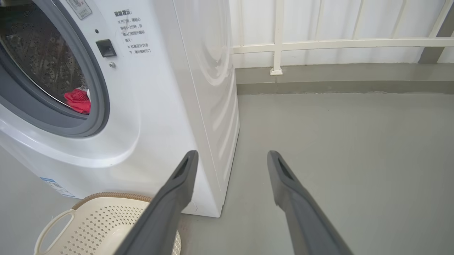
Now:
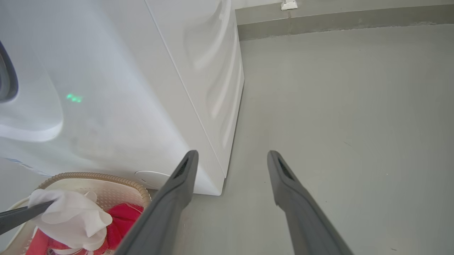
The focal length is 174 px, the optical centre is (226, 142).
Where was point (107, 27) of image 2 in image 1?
[185, 119]
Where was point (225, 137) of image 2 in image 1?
[225, 172]
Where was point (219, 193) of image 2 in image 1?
[218, 215]
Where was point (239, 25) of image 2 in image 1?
[237, 84]
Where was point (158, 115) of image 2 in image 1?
hidden
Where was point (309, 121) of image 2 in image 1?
[289, 163]
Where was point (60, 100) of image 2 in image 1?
[135, 144]
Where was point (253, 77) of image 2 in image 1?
[247, 126]
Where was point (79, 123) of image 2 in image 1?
[138, 157]
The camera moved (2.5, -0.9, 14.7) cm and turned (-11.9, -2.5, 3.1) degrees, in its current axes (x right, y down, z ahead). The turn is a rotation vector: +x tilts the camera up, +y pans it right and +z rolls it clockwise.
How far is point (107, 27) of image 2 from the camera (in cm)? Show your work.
In image 1: (185, 119)
Lens distortion: small
Corrected for the turn = (185, 119) rotated by (11.9, 2.5, -3.1) degrees = (189, 83)
Disparity in x = 189 - 107 = 82 px
Pixels from centre = 189 - 226 = -37 px
Depth = (focal length * move right - pixels from centre * move ahead) / disparity = (174 * 2.5 - (-37) * 14.7) / 82 = (435 - (-543.9)) / 82 = 978.9 / 82 = 11.9 cm
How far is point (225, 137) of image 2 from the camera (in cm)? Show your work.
In image 1: (225, 172)
Lens distortion: small
Corrected for the turn = (225, 172) rotated by (11.9, 2.5, -3.1) degrees = (233, 135)
Disparity in x = 233 - 225 = 8 px, too small to triangulate
Depth by eye ~ 40.6 cm
